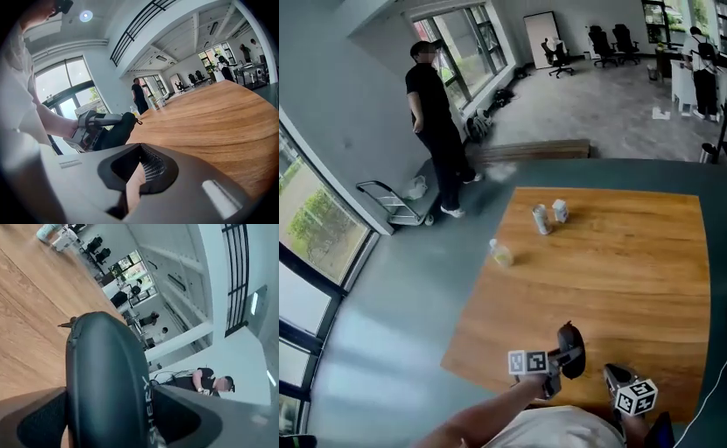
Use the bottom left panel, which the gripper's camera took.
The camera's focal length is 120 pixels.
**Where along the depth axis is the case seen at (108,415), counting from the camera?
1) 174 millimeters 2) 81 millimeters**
2

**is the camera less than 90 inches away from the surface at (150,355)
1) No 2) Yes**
1

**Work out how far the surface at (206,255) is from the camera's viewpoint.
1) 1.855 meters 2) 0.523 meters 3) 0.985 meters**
1

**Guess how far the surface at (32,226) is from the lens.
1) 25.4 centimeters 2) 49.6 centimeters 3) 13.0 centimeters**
1

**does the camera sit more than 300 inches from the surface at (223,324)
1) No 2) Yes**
1

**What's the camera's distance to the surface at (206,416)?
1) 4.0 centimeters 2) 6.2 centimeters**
2

